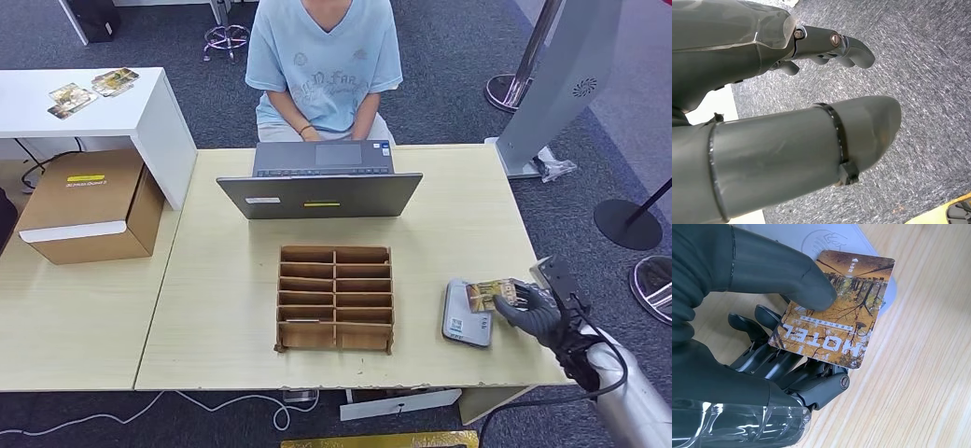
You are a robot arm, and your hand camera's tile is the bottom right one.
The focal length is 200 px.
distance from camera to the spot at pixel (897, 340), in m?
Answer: 0.216 m
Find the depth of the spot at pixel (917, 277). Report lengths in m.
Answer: 0.230 m
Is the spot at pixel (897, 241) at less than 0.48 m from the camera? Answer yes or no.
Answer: yes
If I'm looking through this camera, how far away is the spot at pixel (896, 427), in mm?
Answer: 209 mm
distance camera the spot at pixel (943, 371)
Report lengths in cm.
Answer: 23.3 cm
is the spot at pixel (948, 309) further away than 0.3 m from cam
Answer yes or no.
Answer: no
